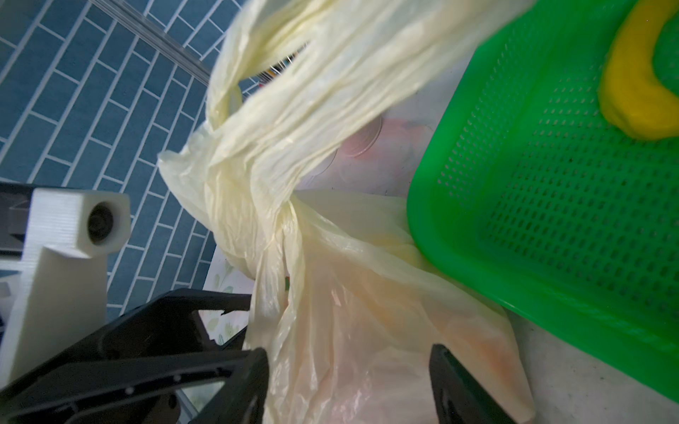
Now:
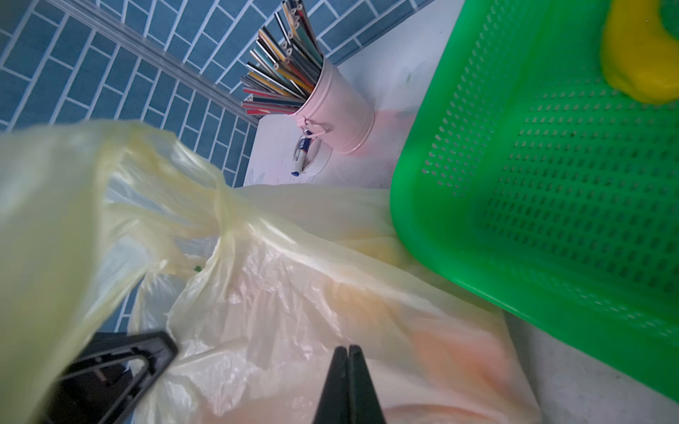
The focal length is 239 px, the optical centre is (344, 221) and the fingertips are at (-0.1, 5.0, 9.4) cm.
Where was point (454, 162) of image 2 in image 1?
[464, 176]
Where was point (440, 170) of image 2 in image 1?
[452, 182]
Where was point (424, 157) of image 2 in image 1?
[441, 169]
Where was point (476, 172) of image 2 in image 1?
[481, 187]
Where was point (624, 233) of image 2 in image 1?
[612, 252]
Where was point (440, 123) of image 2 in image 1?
[457, 138]
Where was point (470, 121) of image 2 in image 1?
[481, 139]
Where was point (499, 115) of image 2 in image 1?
[505, 136]
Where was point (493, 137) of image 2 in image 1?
[499, 155]
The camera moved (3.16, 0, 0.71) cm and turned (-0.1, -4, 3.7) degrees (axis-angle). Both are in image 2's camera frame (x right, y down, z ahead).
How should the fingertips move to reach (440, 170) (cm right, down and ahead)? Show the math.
In image 1: (452, 182)
Lens distortion: small
Corrected for the turn = (452, 182) rotated by (0.1, 4, -3.7) degrees = (470, 173)
Parallax in x = 470 − 440 = 30 px
Pixels from centre = 470 − 344 = 126 px
Depth = (focal length × move right − pixels from centre × move ahead) ÷ parallax = (239 × 3.16 − 126 × 0.71) ÷ 30 = (755.24 − 89.46) ÷ 30 = 665.78 ÷ 30 = 22.2 cm
Right of the camera ≈ 8.9 cm
Down from the camera ≈ -4.5 cm
Offset = (right, down, depth) − fingertips = (8.9, -4.5, 22.2) − (-0.1, 5.0, 9.4) = (9.0, -9.5, 12.8) cm
Between the fingers? no
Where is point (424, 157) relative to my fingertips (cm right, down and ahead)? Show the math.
In image 1: (441, 169)
Lens distortion: small
Corrected for the turn = (441, 169) rotated by (0.1, 4, -3.7) degrees = (457, 160)
Parallax in x = 457 − 424 = 33 px
Pixels from centre = 457 − 344 = 113 px
Depth = (focal length × move right − pixels from centre × move ahead) ÷ parallax = (239 × 3.16 − 113 × 0.71) ÷ 33 = (755.24 − 80.23) ÷ 33 = 675.01 ÷ 33 = 20.5 cm
Right of the camera ≈ 6.9 cm
Down from the camera ≈ -5.1 cm
Offset = (right, down, depth) − fingertips = (6.9, -5.1, 20.5) − (-0.1, 5.0, 9.4) = (7.0, -10.1, 11.1) cm
Between the fingers? no
